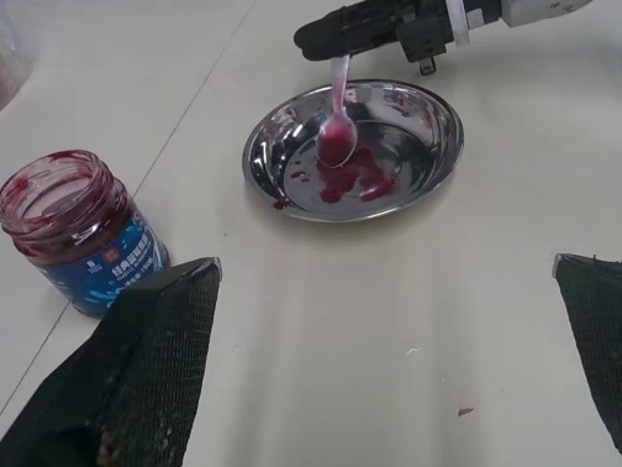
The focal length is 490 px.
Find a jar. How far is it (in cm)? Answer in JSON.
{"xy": [70, 216], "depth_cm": 22.1}
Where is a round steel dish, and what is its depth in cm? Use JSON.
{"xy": [411, 136], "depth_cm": 32.0}
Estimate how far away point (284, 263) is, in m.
0.279
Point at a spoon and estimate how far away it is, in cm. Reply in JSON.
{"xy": [337, 138], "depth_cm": 31.7}
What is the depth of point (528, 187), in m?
0.289
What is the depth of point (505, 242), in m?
0.264
